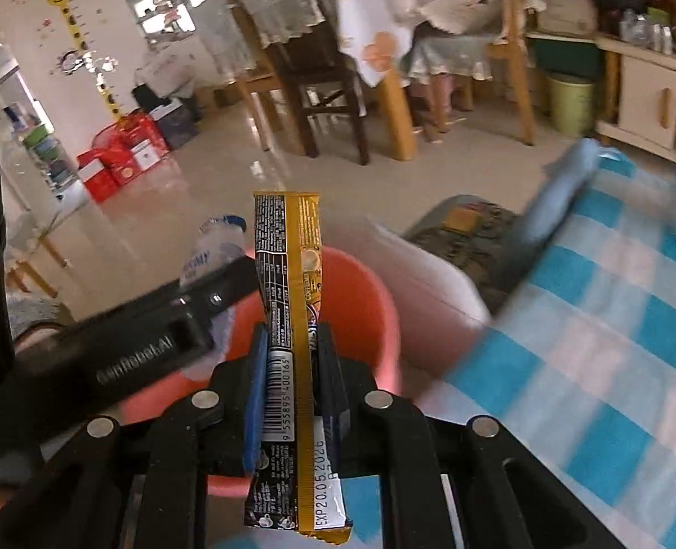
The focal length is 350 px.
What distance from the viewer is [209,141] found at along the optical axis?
2421 mm

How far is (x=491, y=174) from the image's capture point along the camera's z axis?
111.7 centimetres

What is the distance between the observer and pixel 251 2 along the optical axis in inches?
38.38

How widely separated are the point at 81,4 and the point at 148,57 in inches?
35.22

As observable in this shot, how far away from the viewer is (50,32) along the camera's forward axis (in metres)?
1.582

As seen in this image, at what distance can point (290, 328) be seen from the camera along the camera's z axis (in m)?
0.116

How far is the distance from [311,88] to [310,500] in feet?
4.852

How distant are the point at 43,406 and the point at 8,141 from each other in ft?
13.339

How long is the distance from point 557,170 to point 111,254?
6.484ft

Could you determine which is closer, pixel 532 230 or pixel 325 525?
pixel 325 525

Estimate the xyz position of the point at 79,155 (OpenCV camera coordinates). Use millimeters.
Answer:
(-2110, -953, 2149)

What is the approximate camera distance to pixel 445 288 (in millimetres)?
275

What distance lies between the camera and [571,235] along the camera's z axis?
27.7 centimetres

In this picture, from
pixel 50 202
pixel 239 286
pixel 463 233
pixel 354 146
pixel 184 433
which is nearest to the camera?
pixel 184 433

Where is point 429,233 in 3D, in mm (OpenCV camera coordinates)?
(167, -71, 613)

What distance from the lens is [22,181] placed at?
7.400ft

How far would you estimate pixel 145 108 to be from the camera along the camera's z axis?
2.425m

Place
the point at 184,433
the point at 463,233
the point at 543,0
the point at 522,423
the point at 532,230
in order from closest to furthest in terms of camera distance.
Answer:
the point at 184,433 → the point at 522,423 → the point at 532,230 → the point at 463,233 → the point at 543,0

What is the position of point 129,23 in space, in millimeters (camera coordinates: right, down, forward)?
(-1781, -2201, 2042)

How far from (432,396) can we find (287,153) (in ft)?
5.594

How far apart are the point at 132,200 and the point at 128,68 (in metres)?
1.360

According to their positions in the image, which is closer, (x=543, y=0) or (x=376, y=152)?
(x=543, y=0)

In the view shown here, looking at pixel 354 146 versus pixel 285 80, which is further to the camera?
pixel 354 146
